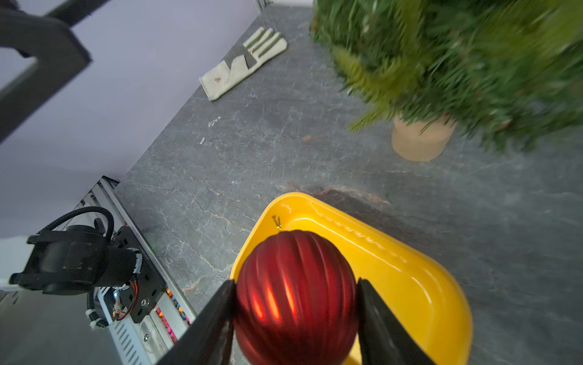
Taking depth into account, the spot at 140,279 and the spot at 418,98 are 50 cm apart.
The camera is separated from the spot at 506,46 by 12 cm.
The photo places the spot at 140,279 at a depth of 38 cm.
The distance from the camera to the spot at 119,112 is 52 cm.
Out of the spot at 235,239 and the spot at 329,320, the one further from the camera is the spot at 235,239.
The depth of the spot at 222,227 is 38 cm.
